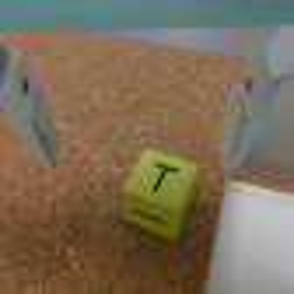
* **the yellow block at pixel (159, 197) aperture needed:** 1.4 inches
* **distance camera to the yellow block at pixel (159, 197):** 7.9 inches
